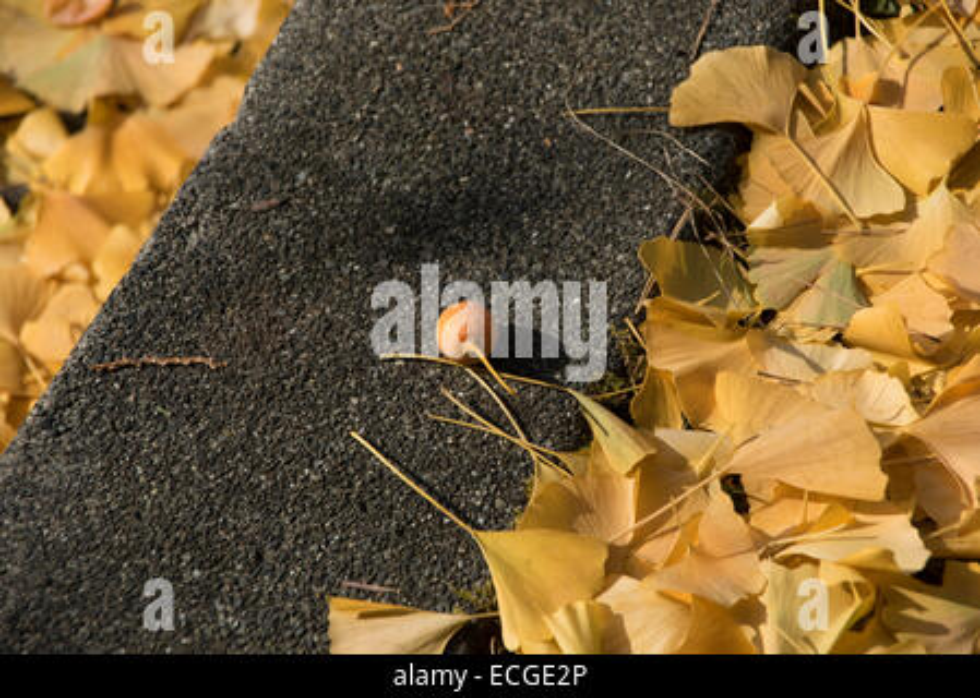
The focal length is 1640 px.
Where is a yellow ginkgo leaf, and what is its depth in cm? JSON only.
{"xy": [527, 568], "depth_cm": 60.6}
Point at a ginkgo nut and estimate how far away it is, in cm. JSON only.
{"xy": [465, 332], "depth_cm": 65.2}
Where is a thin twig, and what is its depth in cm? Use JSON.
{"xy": [160, 363], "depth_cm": 67.4}
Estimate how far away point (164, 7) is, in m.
0.82
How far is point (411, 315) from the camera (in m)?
0.68
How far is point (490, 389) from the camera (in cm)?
66.4
